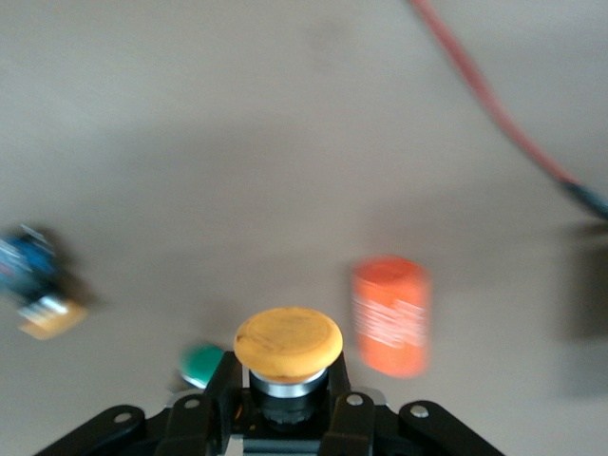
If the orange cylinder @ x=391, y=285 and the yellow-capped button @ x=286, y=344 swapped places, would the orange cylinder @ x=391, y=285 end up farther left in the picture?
Yes

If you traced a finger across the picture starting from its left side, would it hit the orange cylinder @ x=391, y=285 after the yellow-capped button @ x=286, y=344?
Yes

